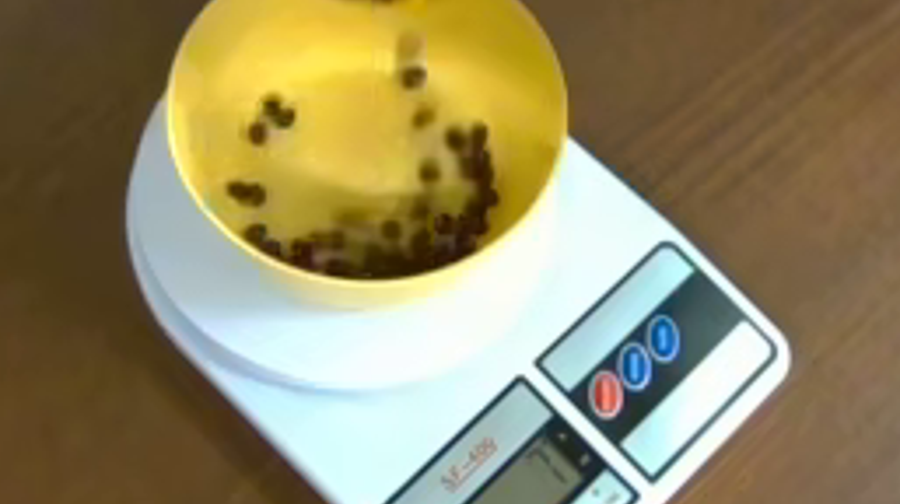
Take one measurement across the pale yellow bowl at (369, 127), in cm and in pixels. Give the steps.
True span ≈ 11.9 cm
Opposite edges: (170, 123), (557, 150)
Span in the image = √((557 − 170)² + (150 − 123)²) = 388 px
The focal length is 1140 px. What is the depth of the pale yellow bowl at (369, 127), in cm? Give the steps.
Depth = focal length × true span ÷ span in the image = 1140 × 11.9 ÷ 388 = 35.0 cm
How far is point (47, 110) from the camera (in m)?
0.438
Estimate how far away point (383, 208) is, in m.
0.374
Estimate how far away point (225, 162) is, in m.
0.374
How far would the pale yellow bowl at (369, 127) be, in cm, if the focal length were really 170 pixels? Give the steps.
Depth = focal length × true span ÷ span in the image = 170 × 11.9 ÷ 388 = 5.2 cm
